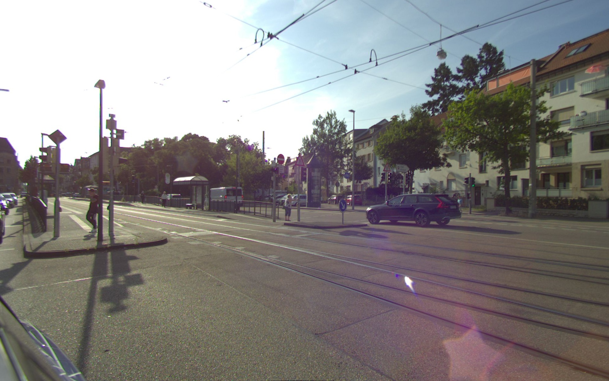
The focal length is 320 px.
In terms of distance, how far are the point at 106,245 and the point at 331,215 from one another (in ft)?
57.0

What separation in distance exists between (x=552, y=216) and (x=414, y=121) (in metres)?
15.2

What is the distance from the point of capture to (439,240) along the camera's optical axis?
33.0 feet

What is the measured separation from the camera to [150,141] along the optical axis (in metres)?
70.8

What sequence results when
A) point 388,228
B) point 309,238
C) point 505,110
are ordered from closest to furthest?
point 309,238
point 388,228
point 505,110

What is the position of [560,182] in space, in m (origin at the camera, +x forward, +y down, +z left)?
(29.95, -0.63, -24.71)

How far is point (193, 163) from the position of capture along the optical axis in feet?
183

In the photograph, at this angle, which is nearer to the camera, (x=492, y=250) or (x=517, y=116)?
(x=492, y=250)

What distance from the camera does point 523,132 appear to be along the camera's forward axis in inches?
940

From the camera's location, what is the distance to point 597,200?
71.2ft

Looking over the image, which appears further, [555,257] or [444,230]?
[444,230]

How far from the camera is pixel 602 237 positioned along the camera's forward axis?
35.2 feet

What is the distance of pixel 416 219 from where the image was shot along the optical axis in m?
14.7

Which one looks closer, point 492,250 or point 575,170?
point 492,250

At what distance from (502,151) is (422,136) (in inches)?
347

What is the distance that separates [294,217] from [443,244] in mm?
14097

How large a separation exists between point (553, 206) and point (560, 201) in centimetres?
59

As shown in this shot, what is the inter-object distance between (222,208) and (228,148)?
5243 centimetres

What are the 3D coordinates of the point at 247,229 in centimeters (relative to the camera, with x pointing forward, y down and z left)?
(1397, 173, 230)

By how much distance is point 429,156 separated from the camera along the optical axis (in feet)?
118

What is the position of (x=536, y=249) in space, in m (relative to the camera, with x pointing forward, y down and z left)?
(8.52, 1.57, -6.37)

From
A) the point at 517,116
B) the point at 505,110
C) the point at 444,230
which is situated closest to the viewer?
the point at 444,230

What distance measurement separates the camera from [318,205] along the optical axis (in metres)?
32.3
